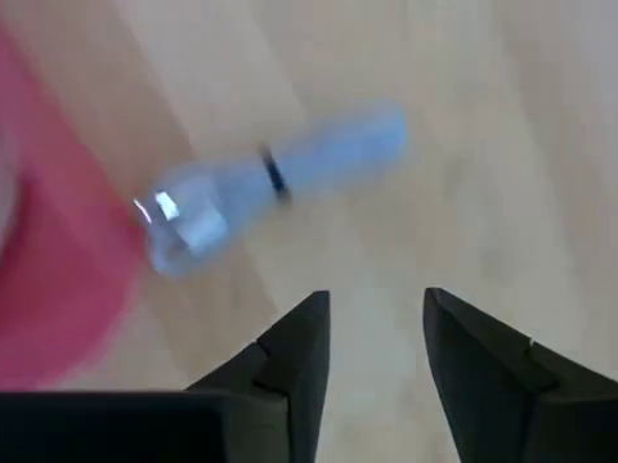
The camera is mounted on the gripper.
Is there a red tray in this image? Answer yes or no.
yes
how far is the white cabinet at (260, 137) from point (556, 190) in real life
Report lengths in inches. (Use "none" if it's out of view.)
none
